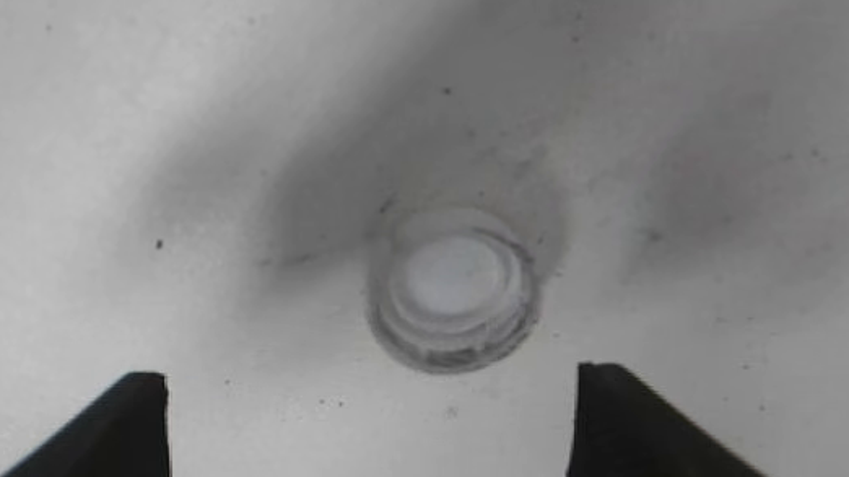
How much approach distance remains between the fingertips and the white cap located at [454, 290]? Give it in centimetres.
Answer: About 2.9 cm.
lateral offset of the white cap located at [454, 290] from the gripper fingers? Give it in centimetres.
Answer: About 1.5 cm to the right, I think.
